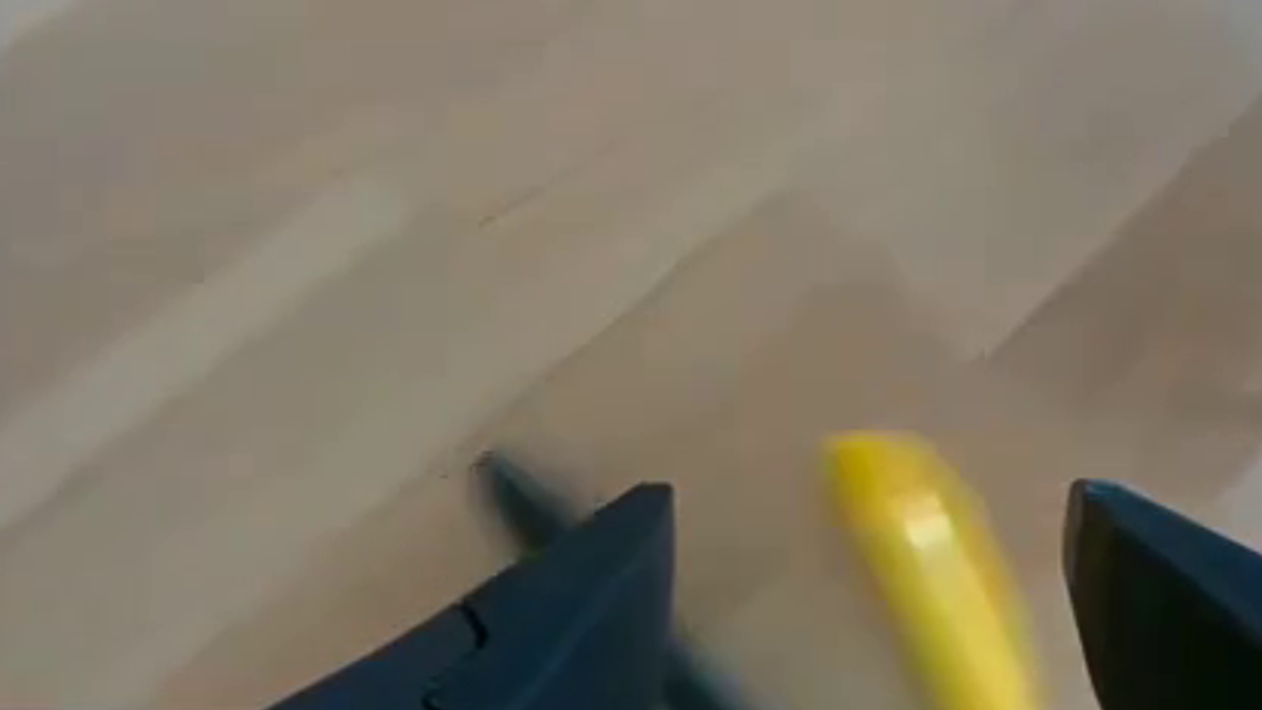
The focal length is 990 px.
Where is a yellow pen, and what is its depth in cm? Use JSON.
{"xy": [912, 513], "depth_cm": 16.5}
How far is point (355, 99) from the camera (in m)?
0.165
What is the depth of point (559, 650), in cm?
6.8
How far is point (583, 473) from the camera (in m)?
0.160
